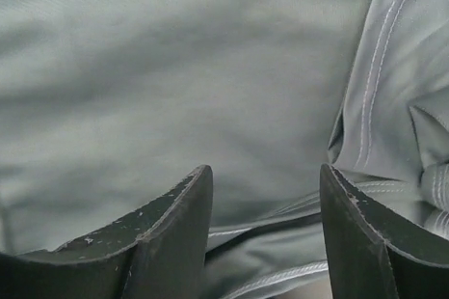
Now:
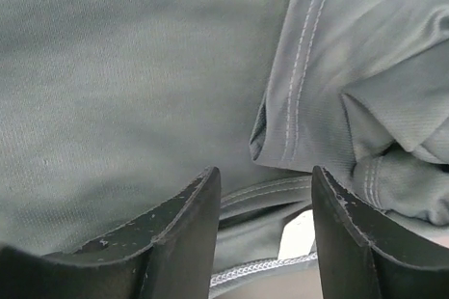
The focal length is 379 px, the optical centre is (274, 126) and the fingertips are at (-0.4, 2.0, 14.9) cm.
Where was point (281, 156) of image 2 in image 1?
[356, 161]
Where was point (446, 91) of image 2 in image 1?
out of view
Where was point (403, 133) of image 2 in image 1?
out of view
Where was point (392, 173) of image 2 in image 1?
out of view
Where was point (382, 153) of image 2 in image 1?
out of view
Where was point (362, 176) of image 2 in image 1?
[430, 181]
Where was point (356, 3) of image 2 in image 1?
[421, 26]
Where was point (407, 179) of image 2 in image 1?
out of view
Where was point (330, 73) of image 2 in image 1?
[399, 88]
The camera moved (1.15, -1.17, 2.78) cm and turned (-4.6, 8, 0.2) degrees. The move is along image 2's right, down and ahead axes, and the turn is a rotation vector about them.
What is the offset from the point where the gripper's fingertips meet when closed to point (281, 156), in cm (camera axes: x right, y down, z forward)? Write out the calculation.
Match in image 1: (356, 161)
Lens distortion: small
Without the rotation = (356, 161) rotated by (4.6, -8, -0.2) degrees = (302, 130)
Shift in y = 130 − 156 = -26 px
Pixels from centre = 130 − 126 = 4 px
Depth = (focal length × move down − pixels from centre × move ahead) / shift = (379 × (-1.17) − 4 × 2.78) / (-26) = (-443.43 − 11.12) / (-26) = -454.55 / (-26) = 17.5 cm
Right of the camera = (x − centre x) × depth / focal length = (281 − 274) × 17.5 / 379 = 0.3 cm
Down from the camera = (y − centre y) × depth / focal length = (156 − 126) × 17.5 / 379 = 1.4 cm
Offset = (right, down, depth) − fingertips = (0.3, 1.4, 17.5) − (-0.4, 2.0, 14.9) = (0.7, -0.6, 2.6) cm
Is that point where the fingertips would close? no
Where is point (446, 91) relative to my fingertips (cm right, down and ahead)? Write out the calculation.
Match in image 1: out of view, so can't triangulate
Estimated depth ≈ 15.8 cm
Right of the camera = (x − centre x) × depth / focal length = (446 − 274) × 15.8 / 379 = 7.2 cm
Down from the camera = (y − centre y) × depth / focal length = (91 − 126) × 15.8 / 379 = -1.5 cm
Offset = (right, down, depth) − fingertips = (7.2, -1.5, 15.8) − (-0.4, 2.0, 14.9) = (7.6, -3.5, 0.9) cm
Is that point where the fingertips would close? no
